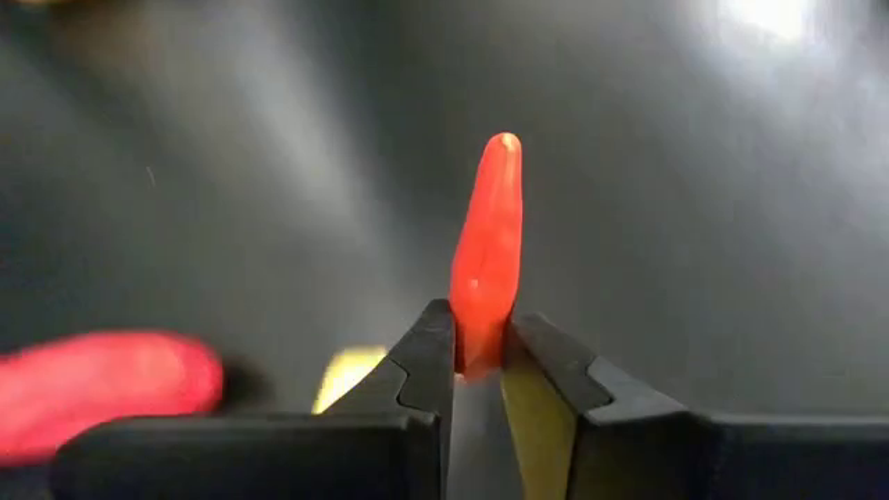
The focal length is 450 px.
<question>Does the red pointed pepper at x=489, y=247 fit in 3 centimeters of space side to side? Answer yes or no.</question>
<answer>yes</answer>
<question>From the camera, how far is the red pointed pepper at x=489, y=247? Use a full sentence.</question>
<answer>The camera sees the red pointed pepper at x=489, y=247 at a depth of 3.5 inches.</answer>
